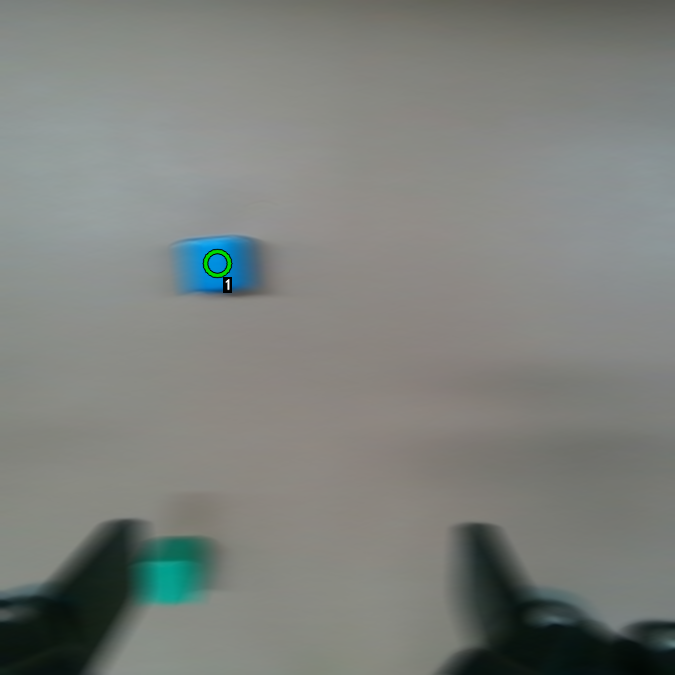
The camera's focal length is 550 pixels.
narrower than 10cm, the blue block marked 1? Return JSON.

{"estimate": true}

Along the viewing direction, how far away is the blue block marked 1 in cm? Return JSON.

{"estimate_cm": 50.7}

